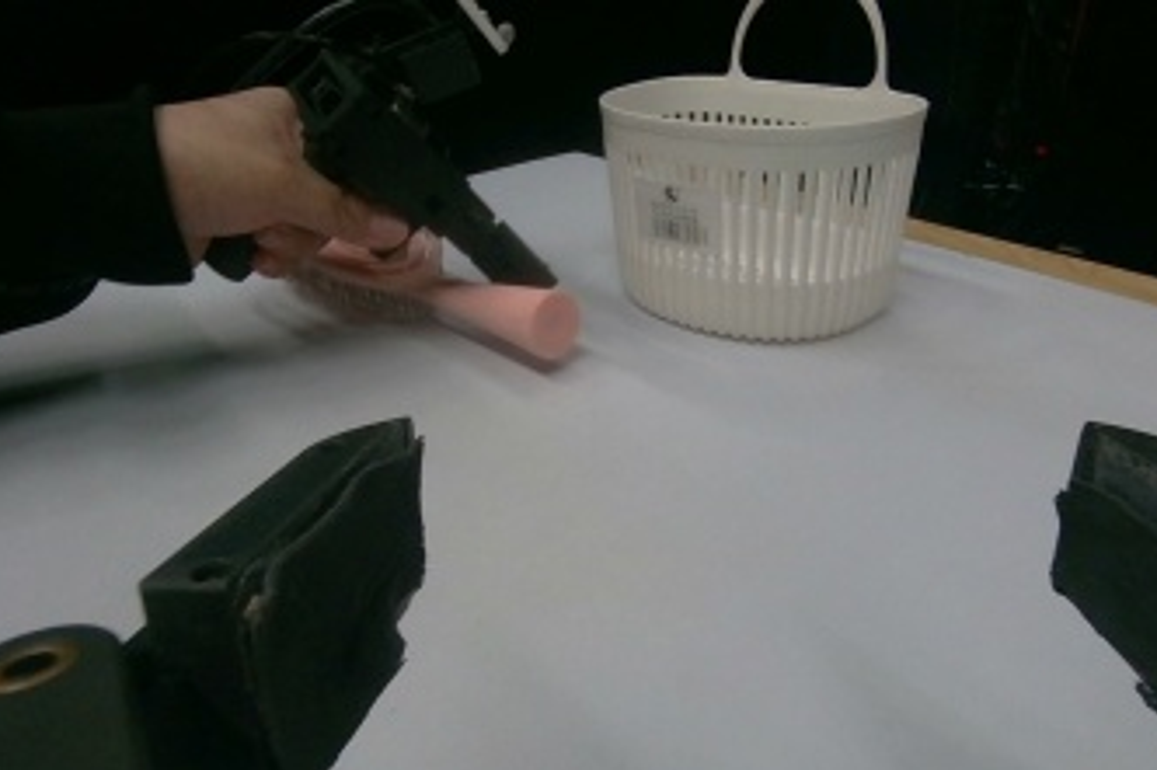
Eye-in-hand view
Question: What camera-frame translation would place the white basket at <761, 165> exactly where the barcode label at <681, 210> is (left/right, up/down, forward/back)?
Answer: Left: 0.032 meters, down: 0.011 meters, forward: 0.028 meters.

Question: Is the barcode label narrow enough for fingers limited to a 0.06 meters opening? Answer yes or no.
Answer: Yes.

